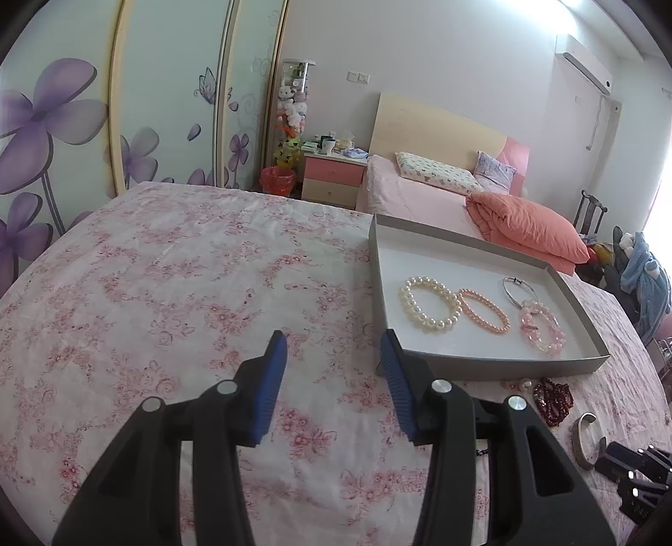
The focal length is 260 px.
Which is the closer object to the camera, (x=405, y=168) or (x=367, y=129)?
(x=405, y=168)

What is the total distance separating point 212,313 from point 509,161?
253.9cm

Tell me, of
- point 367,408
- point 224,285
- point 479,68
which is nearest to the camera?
point 367,408

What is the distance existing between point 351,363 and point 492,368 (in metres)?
0.114

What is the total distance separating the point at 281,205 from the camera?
377 millimetres

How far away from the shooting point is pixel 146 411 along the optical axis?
2.23 inches

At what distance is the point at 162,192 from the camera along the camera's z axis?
0.361 meters

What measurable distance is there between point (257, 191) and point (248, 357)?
2046 mm

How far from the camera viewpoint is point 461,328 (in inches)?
9.22

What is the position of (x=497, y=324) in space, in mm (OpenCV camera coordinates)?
(176, 56, 246)

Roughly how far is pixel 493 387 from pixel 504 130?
2.505 m

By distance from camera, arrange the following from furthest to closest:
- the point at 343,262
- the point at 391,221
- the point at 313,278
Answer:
the point at 391,221 → the point at 343,262 → the point at 313,278

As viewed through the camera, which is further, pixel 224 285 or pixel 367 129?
pixel 367 129

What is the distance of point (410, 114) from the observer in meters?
1.770

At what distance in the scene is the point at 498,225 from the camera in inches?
42.34

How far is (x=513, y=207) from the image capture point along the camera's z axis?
3.515 ft

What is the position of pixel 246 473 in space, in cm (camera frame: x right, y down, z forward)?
(-5.1, 11.4, 11.1)

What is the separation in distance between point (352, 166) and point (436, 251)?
5.344ft

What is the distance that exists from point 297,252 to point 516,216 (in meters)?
1.190

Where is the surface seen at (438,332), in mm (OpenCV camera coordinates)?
(94, 55, 225)

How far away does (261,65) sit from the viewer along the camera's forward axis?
4.597 feet

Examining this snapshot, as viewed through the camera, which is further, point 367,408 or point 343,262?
point 343,262

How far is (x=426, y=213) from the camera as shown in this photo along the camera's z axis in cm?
126.0
